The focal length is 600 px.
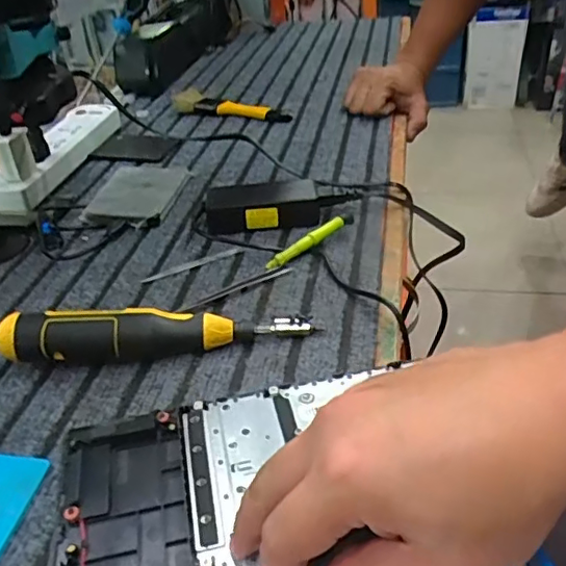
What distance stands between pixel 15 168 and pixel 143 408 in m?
0.38

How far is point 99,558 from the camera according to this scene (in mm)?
309

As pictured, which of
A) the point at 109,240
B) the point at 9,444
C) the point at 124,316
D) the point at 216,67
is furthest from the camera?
the point at 216,67

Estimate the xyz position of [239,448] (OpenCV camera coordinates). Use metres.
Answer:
(-0.026, 0.100, 0.360)

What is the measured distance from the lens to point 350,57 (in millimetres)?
1083

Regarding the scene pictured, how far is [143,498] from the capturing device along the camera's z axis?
0.34 m

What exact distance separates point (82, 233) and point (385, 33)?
90.7 centimetres

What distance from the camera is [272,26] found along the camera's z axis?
134.0 centimetres

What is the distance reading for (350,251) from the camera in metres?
0.54

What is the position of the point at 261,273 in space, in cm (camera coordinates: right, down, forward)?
(-1.8, -0.9, 51.3)

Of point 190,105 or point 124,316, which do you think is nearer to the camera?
point 124,316

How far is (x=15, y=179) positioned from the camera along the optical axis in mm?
652

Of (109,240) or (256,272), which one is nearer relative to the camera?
(256,272)

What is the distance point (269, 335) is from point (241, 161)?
1.116 feet

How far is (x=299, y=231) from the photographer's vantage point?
1.902ft

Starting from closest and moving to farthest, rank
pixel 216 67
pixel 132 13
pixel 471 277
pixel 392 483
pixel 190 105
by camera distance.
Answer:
pixel 392 483 → pixel 190 105 → pixel 132 13 → pixel 216 67 → pixel 471 277

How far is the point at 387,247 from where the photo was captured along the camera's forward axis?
54.8 cm

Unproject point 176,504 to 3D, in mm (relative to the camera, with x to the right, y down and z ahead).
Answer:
(-59, 123, 332)

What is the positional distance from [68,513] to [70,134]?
0.57 metres

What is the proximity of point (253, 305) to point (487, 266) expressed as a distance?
1.43 m

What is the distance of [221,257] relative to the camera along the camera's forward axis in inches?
21.58

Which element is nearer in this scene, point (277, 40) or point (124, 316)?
point (124, 316)

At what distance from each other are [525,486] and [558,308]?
168.0 centimetres
